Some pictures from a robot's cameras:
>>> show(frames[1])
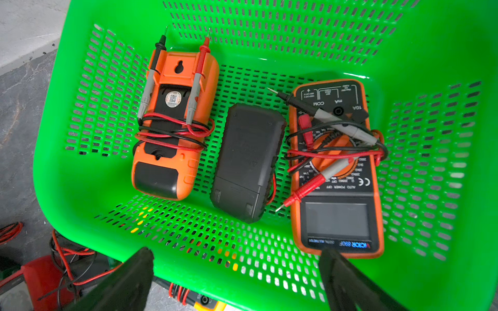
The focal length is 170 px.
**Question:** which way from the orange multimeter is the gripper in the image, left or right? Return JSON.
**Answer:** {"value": "right"}

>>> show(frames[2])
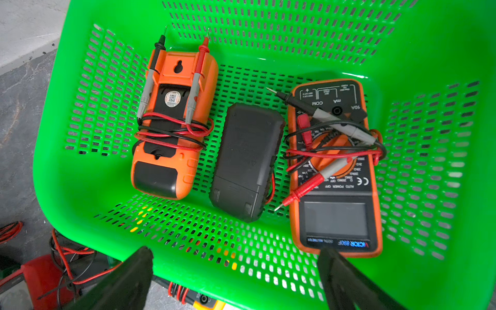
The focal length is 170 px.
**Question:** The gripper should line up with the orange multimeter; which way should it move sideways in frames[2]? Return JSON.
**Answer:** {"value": "left"}

